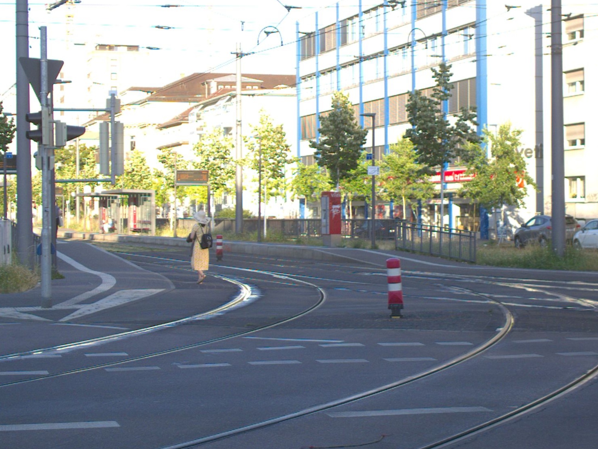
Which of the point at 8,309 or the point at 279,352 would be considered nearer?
the point at 279,352

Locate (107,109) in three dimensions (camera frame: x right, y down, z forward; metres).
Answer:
(-4.95, -2.94, 35.81)

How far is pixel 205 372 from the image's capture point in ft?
42.9

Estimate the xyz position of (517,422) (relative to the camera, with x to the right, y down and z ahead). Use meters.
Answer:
(1.60, 1.44, 10.23)

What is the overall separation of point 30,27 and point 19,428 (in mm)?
24477

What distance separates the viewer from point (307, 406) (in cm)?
1105

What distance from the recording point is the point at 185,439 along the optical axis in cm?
943

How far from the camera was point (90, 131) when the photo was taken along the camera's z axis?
72.8ft

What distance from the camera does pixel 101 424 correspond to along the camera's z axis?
1002 cm

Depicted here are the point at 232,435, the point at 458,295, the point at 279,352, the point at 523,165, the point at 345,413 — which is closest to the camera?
the point at 232,435

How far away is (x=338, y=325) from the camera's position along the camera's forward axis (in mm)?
18195

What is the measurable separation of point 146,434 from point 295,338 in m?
6.85

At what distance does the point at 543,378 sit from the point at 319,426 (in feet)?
11.2

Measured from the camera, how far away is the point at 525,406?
1093cm

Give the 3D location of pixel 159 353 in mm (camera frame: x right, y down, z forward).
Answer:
(-1514, 1388, 15050)

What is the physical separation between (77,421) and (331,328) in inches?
313

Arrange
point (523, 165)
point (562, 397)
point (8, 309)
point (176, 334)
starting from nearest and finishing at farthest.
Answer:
point (562, 397)
point (176, 334)
point (8, 309)
point (523, 165)

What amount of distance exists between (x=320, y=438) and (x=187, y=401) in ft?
6.85

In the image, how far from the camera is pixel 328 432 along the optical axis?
31.5 ft

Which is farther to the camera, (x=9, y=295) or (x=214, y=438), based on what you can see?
(x=9, y=295)

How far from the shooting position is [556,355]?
14299 mm

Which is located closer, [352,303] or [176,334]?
[176,334]

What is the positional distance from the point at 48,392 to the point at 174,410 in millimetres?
1607
